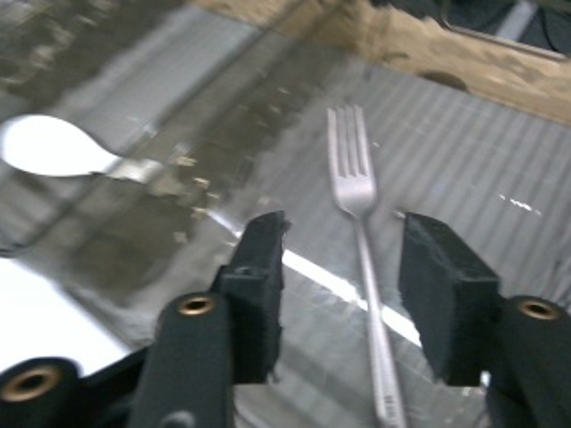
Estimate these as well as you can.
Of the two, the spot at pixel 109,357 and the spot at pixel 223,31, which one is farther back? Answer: spot at pixel 223,31
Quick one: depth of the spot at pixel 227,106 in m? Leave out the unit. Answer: 0.182
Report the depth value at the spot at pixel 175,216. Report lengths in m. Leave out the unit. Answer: 0.207
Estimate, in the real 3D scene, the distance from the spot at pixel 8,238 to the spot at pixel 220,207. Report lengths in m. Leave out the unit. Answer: 0.140
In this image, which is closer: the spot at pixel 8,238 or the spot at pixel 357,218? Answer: spot at pixel 357,218
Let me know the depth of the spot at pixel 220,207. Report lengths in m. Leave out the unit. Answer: 0.221
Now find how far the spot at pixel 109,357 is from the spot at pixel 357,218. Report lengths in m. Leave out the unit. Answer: 0.147
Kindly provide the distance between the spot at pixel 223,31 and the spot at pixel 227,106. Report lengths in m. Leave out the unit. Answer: 0.189
